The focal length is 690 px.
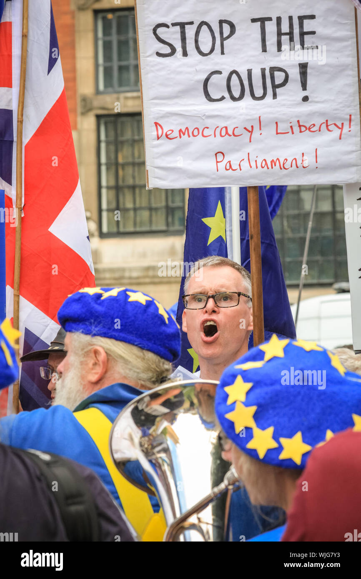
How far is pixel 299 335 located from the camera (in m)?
10.2

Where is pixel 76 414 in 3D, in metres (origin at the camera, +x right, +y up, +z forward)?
(-0.30, -0.36, 1.99)

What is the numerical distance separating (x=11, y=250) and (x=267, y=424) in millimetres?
2104

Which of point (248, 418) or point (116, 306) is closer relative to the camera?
point (248, 418)

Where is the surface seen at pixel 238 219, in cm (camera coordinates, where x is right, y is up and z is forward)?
(35, 43, 419)

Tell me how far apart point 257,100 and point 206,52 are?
0.29 meters

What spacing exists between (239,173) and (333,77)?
1.87 feet

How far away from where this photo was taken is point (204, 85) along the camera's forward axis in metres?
2.87

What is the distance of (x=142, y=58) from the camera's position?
9.45ft

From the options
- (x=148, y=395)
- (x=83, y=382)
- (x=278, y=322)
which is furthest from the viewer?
(x=278, y=322)

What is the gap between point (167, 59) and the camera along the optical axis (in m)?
2.87

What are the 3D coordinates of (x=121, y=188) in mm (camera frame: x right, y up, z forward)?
(-1321, 2254, 15391)

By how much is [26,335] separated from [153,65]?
138 cm

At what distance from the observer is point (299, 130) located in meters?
2.84

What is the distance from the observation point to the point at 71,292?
3.37 metres

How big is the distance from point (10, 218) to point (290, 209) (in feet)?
42.5

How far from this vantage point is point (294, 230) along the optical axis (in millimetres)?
15805

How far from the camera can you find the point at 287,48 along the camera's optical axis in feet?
9.41

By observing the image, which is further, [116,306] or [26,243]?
[26,243]

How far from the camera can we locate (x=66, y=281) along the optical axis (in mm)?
3367

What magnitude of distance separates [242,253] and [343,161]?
1508 millimetres

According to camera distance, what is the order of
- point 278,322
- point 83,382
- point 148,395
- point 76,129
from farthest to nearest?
point 76,129, point 278,322, point 83,382, point 148,395
